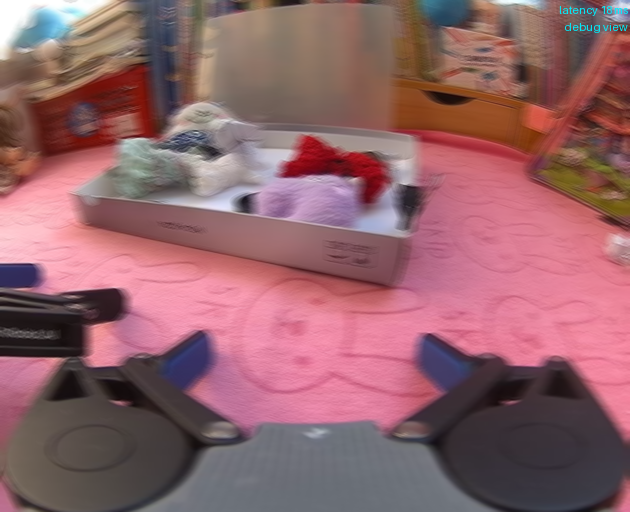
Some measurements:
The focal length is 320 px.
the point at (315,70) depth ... 41.7 cm
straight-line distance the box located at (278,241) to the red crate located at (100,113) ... 56.6 cm
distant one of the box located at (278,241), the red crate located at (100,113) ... the red crate
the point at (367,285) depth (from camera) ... 19.7 cm
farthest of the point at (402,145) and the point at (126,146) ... the point at (402,145)
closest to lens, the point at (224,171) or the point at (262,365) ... the point at (262,365)
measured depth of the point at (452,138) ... 43.1 cm
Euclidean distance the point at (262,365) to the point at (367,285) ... 8.2 cm
